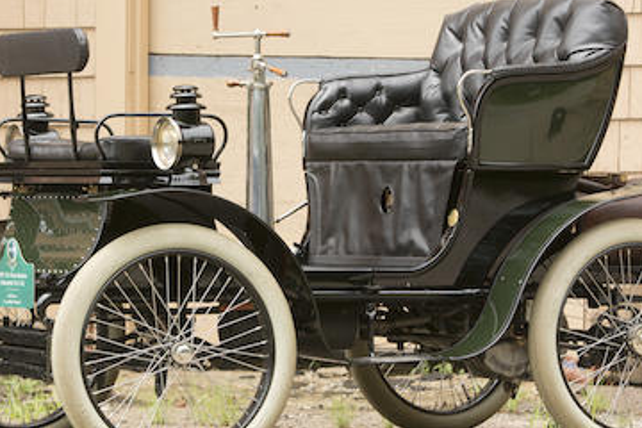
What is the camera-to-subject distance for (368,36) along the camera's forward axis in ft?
51.2

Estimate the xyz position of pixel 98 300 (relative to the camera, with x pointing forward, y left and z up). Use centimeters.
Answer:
(1032, 77, -30)

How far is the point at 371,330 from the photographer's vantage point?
36.6ft

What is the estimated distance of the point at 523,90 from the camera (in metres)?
10.9

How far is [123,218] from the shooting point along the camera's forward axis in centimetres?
1070

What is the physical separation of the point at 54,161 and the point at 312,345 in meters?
1.22

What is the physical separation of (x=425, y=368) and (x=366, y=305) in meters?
0.60

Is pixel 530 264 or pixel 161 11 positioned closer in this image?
pixel 530 264

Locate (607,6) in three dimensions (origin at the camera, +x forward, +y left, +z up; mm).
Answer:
(11230, -1081, 784)

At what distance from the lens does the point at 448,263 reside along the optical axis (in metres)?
11.1

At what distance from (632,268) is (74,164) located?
2.27m

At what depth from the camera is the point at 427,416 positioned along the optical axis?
12501 mm

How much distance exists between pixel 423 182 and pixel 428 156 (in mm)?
106

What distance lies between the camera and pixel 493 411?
12645 millimetres

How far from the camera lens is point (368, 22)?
1561cm

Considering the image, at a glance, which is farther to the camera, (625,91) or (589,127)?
(625,91)

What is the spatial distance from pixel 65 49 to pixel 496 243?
1975 mm

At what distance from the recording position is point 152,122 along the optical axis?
16143 mm

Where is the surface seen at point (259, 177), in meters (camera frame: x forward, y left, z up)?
(12.49, 0.26, 0.15)

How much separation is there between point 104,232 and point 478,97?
145 centimetres

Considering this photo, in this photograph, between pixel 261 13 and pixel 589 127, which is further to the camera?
pixel 261 13
